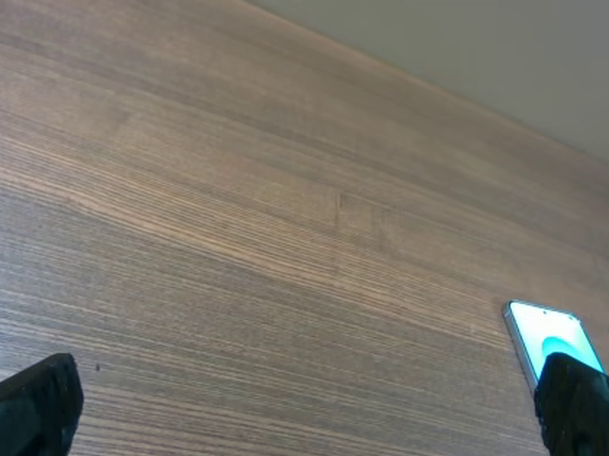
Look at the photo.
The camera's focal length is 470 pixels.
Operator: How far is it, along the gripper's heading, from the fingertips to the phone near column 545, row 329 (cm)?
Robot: Roughly 20.0 centimetres.
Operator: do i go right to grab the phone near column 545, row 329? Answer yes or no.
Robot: Yes
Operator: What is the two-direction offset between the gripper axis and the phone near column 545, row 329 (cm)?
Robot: Right 17.0 centimetres and down 15.5 centimetres.
